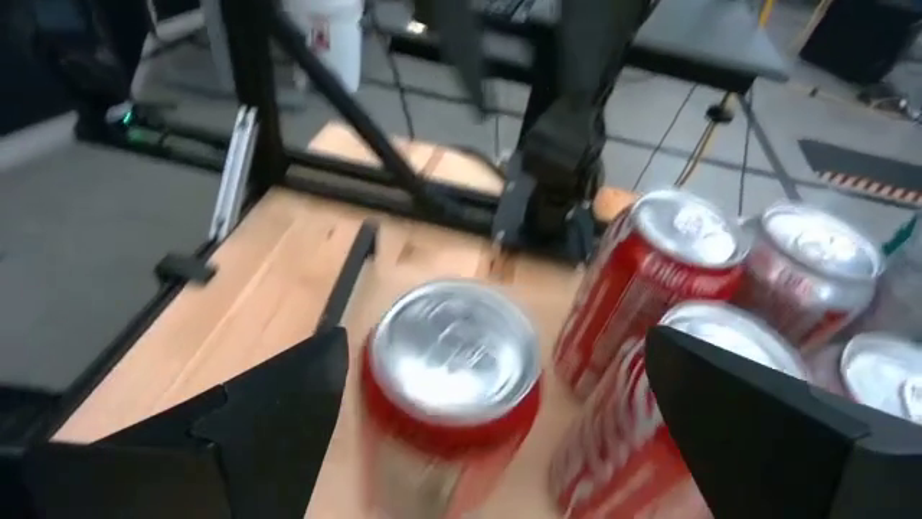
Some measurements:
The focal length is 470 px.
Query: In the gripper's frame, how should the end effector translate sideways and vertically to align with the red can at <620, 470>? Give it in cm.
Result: Right by 5.6 centimeters and down by 9.2 centimeters.
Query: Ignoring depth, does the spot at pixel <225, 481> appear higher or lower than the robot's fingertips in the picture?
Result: Lower.
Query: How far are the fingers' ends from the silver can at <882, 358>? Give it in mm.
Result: 162 millimeters.
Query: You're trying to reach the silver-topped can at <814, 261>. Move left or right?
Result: Right.
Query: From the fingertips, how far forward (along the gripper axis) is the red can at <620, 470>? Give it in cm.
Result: 5.3 centimeters.
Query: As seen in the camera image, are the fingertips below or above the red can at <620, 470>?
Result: Above.
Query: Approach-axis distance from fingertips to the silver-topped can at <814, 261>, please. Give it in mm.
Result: 95 millimeters.
